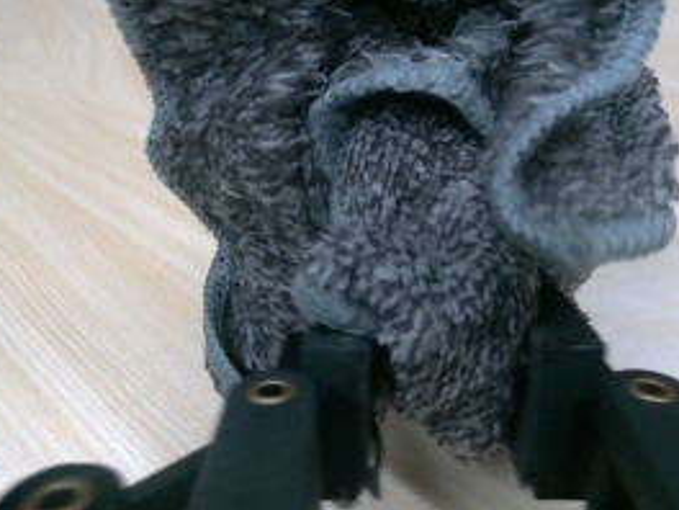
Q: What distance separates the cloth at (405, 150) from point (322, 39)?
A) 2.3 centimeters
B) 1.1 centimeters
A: A)
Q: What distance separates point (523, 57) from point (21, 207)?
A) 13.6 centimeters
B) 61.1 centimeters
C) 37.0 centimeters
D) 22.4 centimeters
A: D)
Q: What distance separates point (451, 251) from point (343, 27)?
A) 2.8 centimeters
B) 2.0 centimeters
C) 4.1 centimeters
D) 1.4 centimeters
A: C)
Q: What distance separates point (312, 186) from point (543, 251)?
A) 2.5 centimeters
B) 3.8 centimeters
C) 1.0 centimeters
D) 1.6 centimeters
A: B)
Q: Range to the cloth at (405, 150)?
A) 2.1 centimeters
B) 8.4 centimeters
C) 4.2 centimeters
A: B)
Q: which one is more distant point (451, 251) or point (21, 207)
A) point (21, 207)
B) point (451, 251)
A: A)
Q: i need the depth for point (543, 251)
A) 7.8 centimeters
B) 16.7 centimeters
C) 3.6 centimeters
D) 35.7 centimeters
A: A)
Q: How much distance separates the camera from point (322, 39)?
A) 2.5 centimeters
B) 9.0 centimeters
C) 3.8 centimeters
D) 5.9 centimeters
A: B)
